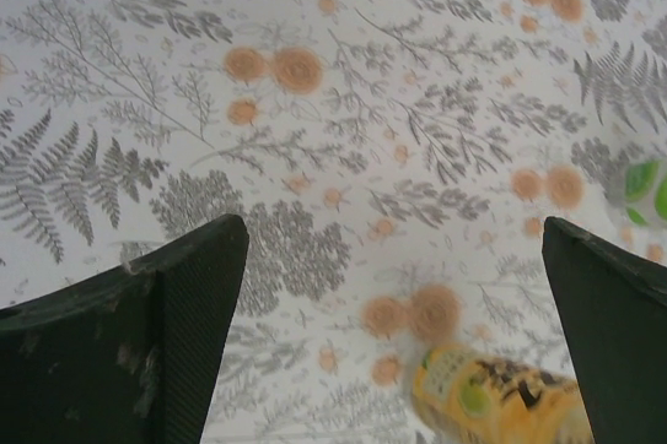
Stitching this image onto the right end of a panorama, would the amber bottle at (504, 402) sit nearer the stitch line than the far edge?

no

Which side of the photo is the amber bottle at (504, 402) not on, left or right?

left

